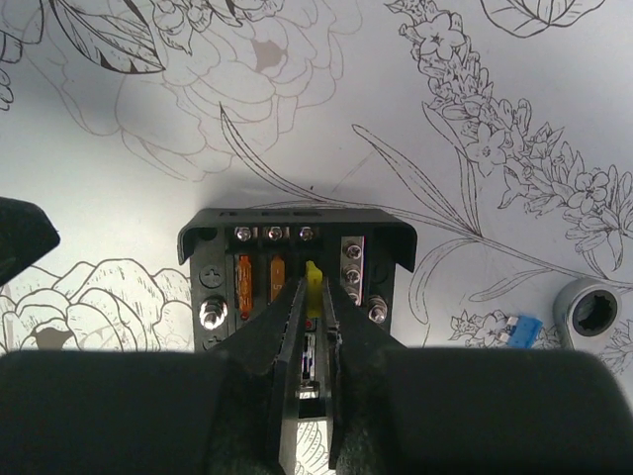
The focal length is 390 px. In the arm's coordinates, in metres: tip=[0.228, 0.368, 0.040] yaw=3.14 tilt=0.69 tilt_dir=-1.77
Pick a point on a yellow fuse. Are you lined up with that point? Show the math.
Yellow fuse: pixel (313, 272)
Spot straight below the gripper: (304, 286)
Error right in the picture ~ 0.002 m
Error up in the picture ~ 0.007 m
Picture right, in the arm's axes = (cos(yaw), sin(yaw)) = (cos(3.14), sin(3.14)) = (-1.000, 0.002)
Picture up, in the arm's axes = (-sin(yaw), cos(yaw)) = (-0.002, -1.000)
Move = error right * picture right + error up * picture up = 0.002 * (-1.000, 0.002) + 0.007 * (-0.002, -1.000) = (-0.002, -0.007) m
Goal = tip + move = (0.228, 0.368) + (-0.002, -0.007) = (0.226, 0.361) m
Distance to move = sqrt((-0.002)**2 + (-0.007)**2) = 0.007 m
Lined up (within 0.02 m)? 0.007 < 0.02, so yes
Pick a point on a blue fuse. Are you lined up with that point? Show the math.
Blue fuse: pixel (521, 332)
Spot straight below the gripper: (304, 286)
Error right in the picture ~ 0.118 m
Error up in the picture ~ -0.043 m
Picture right, in the arm's axes = (cos(yaw), sin(yaw)) = (cos(3.14), sin(3.14)) = (-1.000, 0.002)
Picture up, in the arm's axes = (-sin(yaw), cos(yaw)) = (-0.002, -1.000)
Move = error right * picture right + error up * picture up = 0.118 * (-1.000, 0.002) + (-0.043) * (-0.002, -1.000) = (-0.118, 0.043) m
Goal = tip + move = (0.228, 0.368) + (-0.118, 0.043) = (0.110, 0.411) m
Distance to move = sqrt((-0.118)**2 + 0.043**2) = 0.126 m
Lined up (within 0.02 m)? 0.126 >= 0.02, so no
